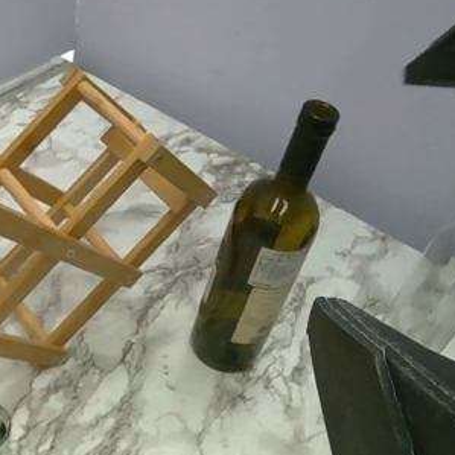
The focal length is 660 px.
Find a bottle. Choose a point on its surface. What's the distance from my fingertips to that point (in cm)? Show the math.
Where the fingertips would meet: at (119, 313), depth ≈ 14.9 cm
Bottle: at (273, 222), depth ≈ 53.8 cm
Forward = object depth - fingertip depth = 53.8 - 14.9 = 38.9 cm
Right of the fingertips ≈ 10.6 cm
Down from the fingertips ≈ -2.5 cm
Straight-line distance = √(forward² + right² + down²) = √(38.9² + 10.6² + (-2.5)²) = 40.4 cm
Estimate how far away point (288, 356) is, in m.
0.695
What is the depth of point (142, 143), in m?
0.522
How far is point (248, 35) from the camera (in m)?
0.905
